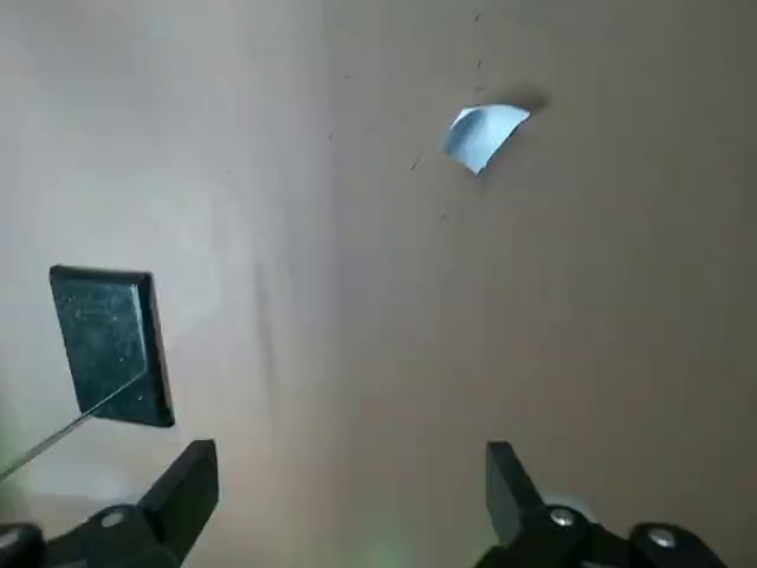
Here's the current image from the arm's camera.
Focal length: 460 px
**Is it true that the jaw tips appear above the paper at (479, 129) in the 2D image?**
No

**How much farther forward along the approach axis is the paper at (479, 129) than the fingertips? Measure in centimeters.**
About 27.8 centimeters

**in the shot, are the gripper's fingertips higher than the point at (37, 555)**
Yes

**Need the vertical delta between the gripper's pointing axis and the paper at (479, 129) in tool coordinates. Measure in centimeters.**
Up 16.5 centimeters

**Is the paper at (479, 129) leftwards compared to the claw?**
No

